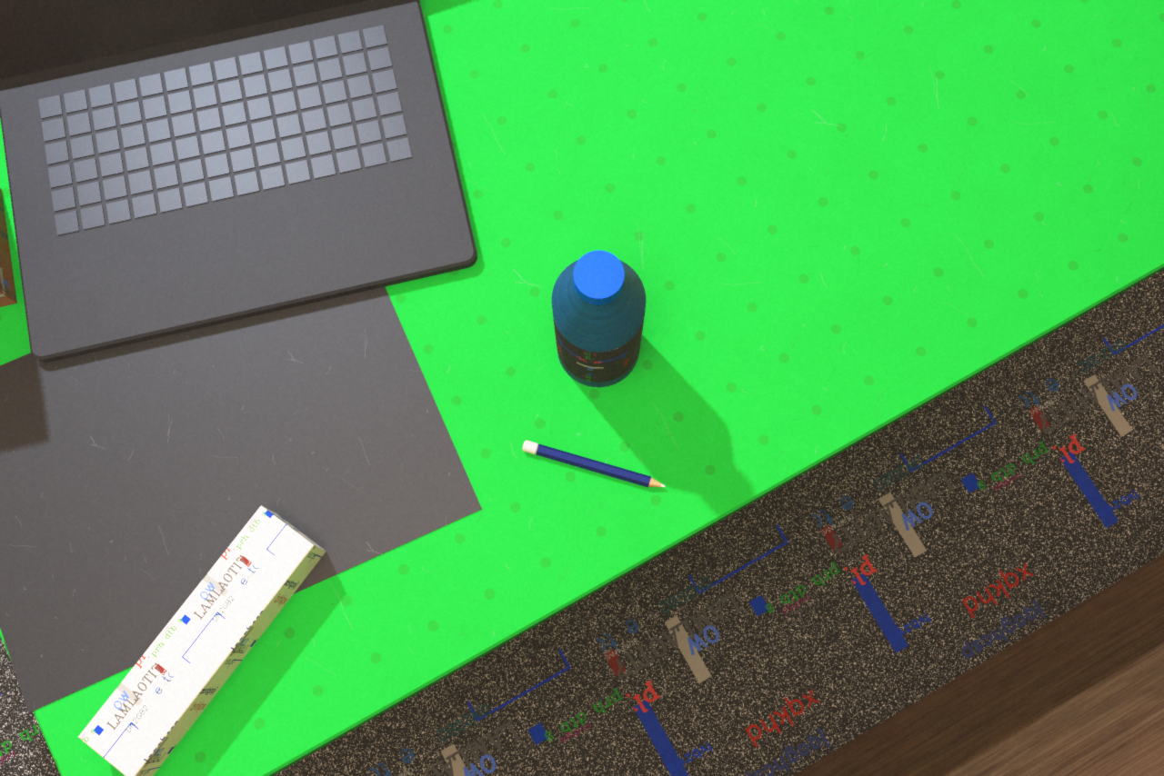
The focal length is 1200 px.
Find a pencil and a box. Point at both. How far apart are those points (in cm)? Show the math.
Pencil: pixel (590, 464), depth ≈ 83.4 cm
Box: pixel (202, 645), depth ≈ 77.6 cm
Offset across the image ≈ 27.6 cm
Depth offset = 83.4 - 77.6 = 5.8 cm
Distance = sqrt(offset across the image^2 + depth offset^2) = sqrt(27.6^2 + 5.8^2) = 28.2 cm
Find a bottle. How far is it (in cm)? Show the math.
Pixel: (598, 319)
Opposite edges: (553, 318), (643, 318)
Apparent size = 643 - 553 = 90 px
Physical size ≈ 5.6 cm
Distance from the camera = focal length * physical size / apparent size = 1200 * 5.6 / 90 = 74.7 cm
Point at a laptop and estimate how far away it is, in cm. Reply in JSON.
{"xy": [219, 161], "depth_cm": 88.4}
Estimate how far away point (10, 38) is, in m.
0.87
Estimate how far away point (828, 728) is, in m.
1.58
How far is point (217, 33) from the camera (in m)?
0.90
